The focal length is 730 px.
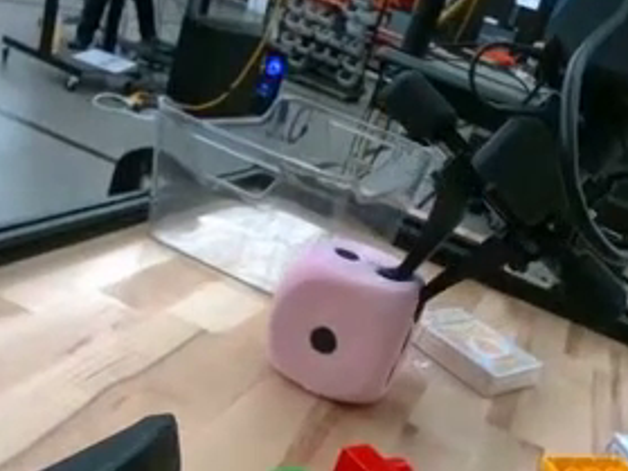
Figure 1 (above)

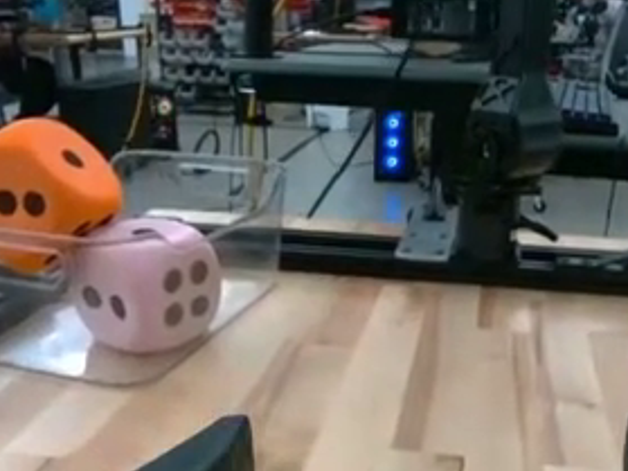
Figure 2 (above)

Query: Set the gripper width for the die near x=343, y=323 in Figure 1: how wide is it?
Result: 84 mm.
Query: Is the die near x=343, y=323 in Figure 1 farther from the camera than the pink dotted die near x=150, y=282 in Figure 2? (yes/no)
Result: No.
